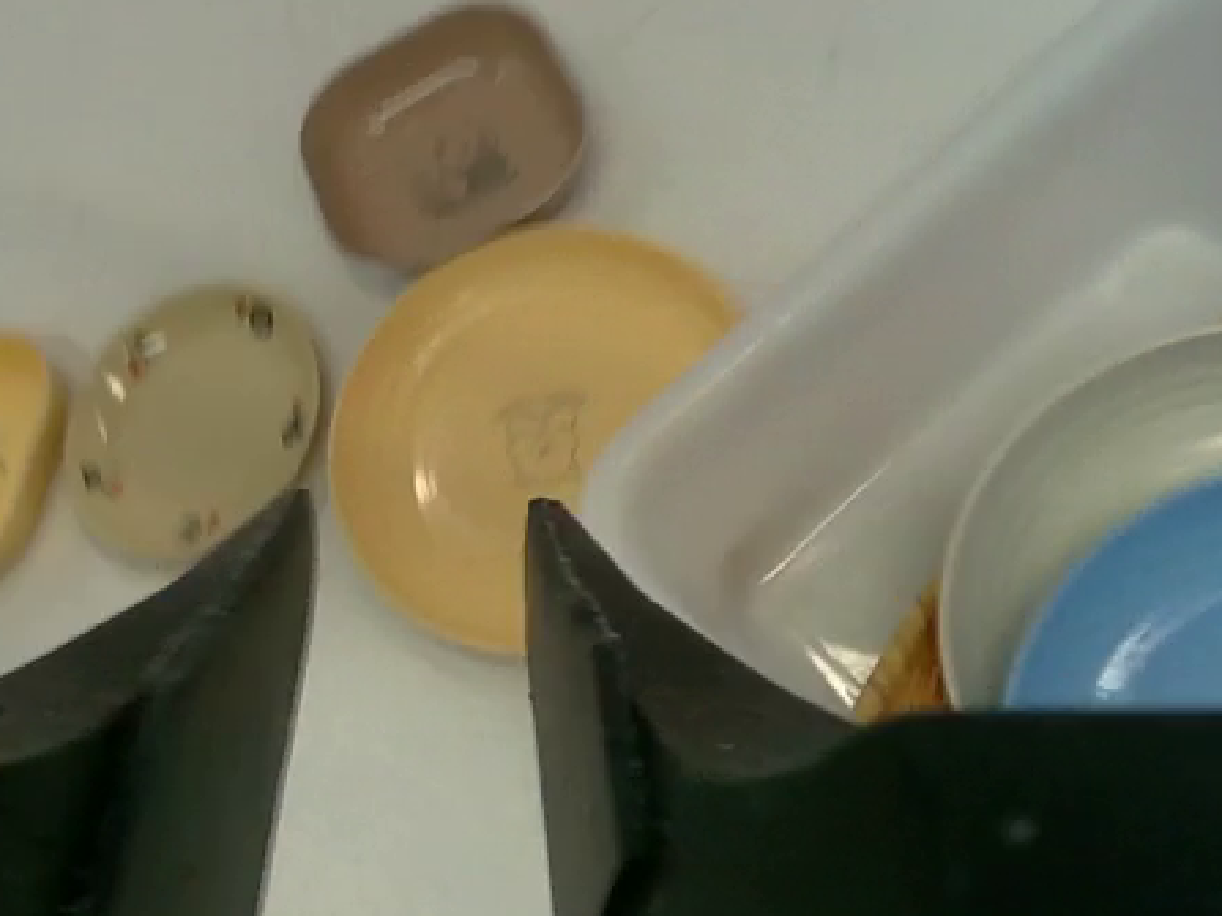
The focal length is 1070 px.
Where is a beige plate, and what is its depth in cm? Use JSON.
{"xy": [526, 348], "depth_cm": 51.1}
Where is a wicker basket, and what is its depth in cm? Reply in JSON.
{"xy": [903, 684], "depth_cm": 36.2}
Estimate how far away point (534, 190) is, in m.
0.546
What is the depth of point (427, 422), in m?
0.514
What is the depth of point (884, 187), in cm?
48.3
